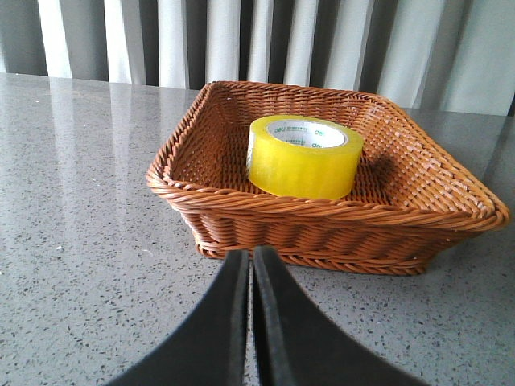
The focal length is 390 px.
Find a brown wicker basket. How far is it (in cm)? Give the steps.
Pixel: (355, 235)
Opposite edges: (154, 160), (495, 196)
Span in the image = sqrt((495 - 154)**2 + (196 - 160)**2) = 343 px
Physical span ~ 23.8 cm
Depth = focal length * physical span / span in the image = 390 * 23.8 / 343 = 27.1 cm
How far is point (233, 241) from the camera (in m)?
0.275
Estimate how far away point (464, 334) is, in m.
0.248
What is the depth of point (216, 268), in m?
0.285
